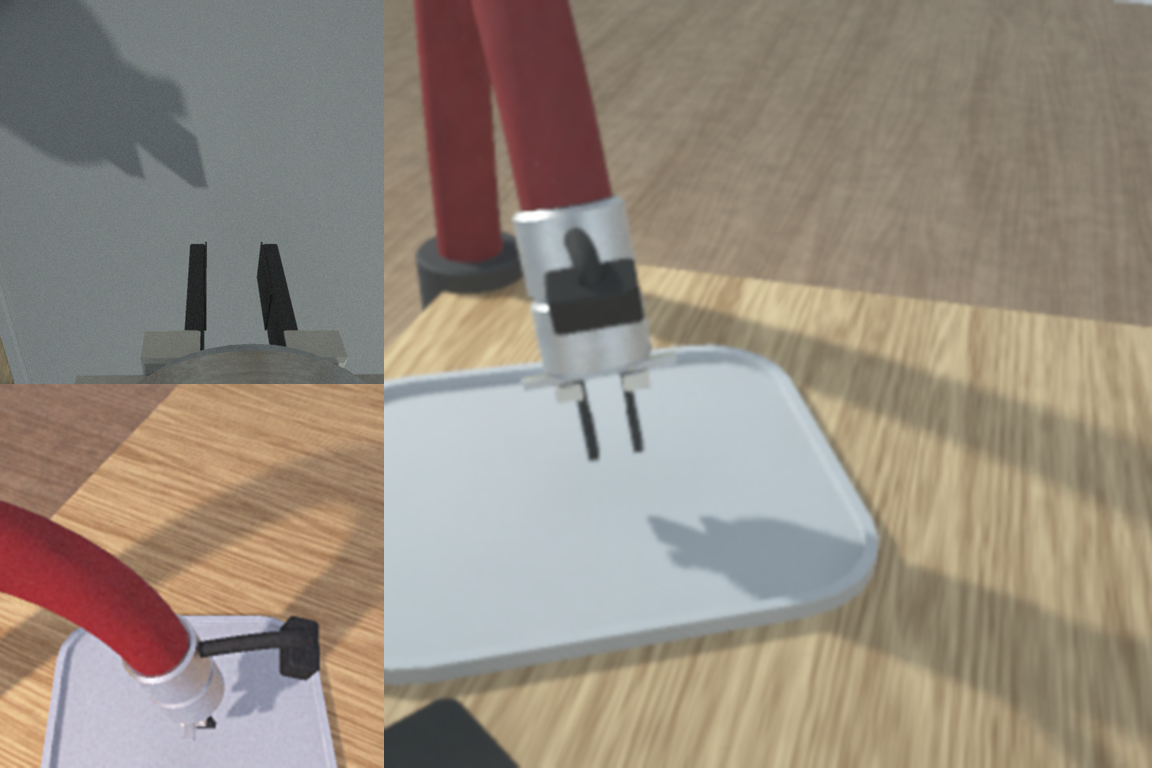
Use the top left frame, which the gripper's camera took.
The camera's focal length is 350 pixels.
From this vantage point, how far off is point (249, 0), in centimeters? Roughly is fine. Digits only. 14
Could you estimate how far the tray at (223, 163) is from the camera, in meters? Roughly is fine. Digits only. 0.16
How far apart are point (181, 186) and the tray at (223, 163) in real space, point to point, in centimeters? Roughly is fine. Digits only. 2
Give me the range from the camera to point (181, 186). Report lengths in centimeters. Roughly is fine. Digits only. 17
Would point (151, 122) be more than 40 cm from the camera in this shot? no
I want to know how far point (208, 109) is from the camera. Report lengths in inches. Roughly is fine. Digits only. 6
